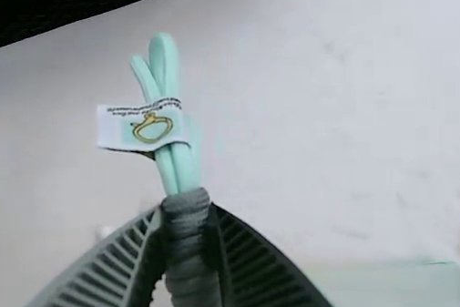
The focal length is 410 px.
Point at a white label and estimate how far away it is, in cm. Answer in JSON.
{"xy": [153, 126], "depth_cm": 13.9}
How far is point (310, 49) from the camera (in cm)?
36.9
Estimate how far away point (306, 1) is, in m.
0.386
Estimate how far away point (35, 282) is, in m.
0.314
